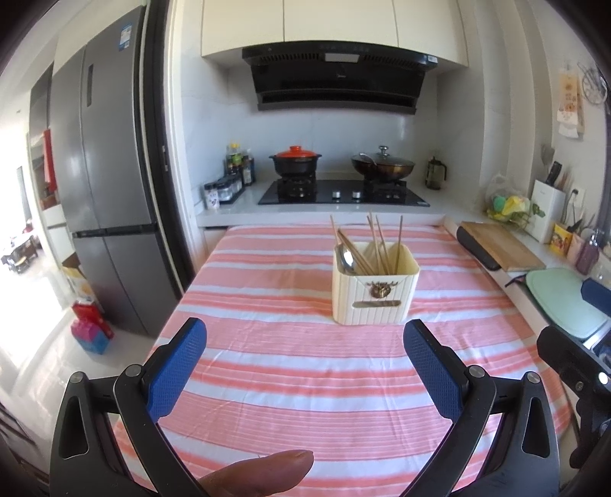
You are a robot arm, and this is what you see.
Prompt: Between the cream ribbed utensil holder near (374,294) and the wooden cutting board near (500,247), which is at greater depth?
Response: the wooden cutting board

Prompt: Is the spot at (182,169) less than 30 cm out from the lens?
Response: no

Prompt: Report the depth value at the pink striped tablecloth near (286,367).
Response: 37.1 cm

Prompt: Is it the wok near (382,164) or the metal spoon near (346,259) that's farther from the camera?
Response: the wok

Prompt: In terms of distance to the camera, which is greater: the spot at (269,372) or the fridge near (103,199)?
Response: the fridge near (103,199)

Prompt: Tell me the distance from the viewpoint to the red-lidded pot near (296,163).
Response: 99.7 cm

